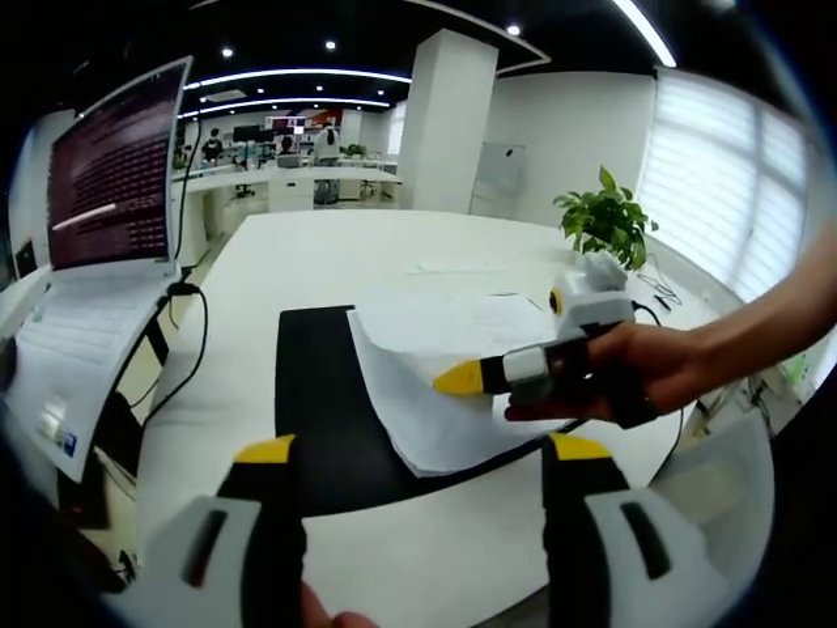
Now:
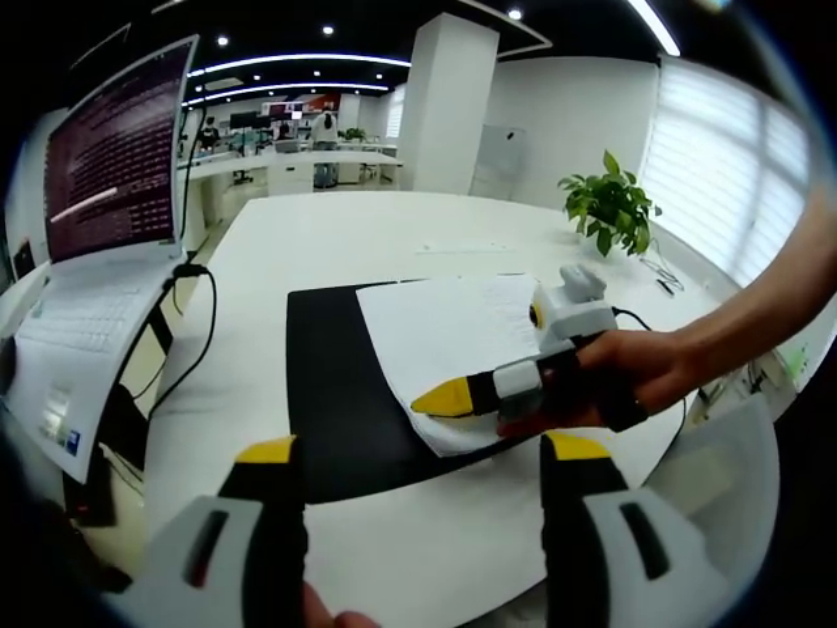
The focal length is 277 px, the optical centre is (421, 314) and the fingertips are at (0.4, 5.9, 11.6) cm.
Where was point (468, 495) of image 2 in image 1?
[467, 509]
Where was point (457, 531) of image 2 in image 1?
[456, 543]
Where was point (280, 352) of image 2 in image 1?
[270, 370]
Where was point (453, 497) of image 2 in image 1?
[452, 511]
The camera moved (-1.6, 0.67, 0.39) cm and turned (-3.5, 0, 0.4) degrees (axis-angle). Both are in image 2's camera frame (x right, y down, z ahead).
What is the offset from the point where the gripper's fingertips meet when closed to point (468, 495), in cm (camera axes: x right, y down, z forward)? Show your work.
Match in image 1: (467, 509)
Lens distortion: too large to triangulate
Depth by eye ≈ 20.5 cm
Right of the camera ≈ 4.2 cm
Down from the camera ≈ 16.1 cm
From the fingertips = (right, down, depth) − fingertips = (4.2, 16.1, 20.5) − (0.4, 5.9, 11.6) = (3.8, 10.2, 8.9) cm
Between the fingers? no
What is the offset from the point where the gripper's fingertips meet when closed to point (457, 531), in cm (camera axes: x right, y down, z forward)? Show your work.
Match in image 1: (456, 543)
Lens distortion: too large to triangulate
Depth by eye ≈ 17.6 cm
Right of the camera ≈ 3.0 cm
Down from the camera ≈ 18.1 cm
From the fingertips = (right, down, depth) − fingertips = (3.0, 18.1, 17.6) − (0.4, 5.9, 11.6) = (2.6, 12.2, 6.0) cm
Between the fingers? no
